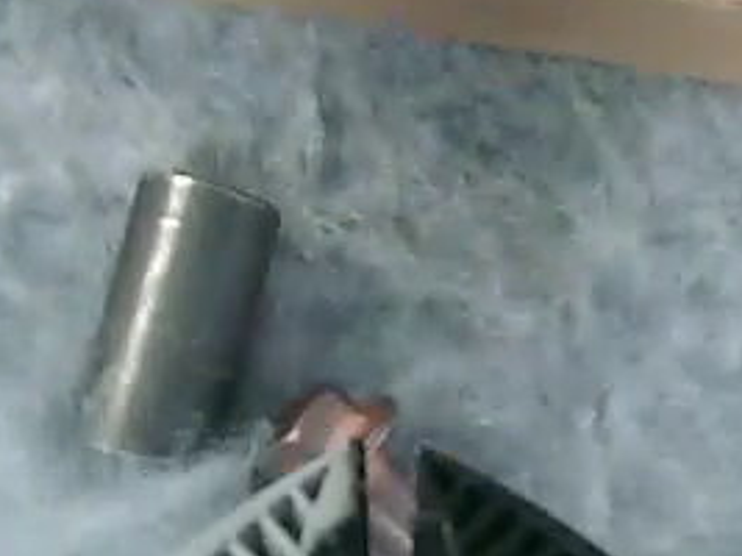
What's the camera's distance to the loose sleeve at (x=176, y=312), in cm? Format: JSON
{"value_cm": 14}

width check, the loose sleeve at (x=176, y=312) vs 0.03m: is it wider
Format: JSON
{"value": false}

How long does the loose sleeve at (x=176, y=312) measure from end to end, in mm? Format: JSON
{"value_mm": 32}

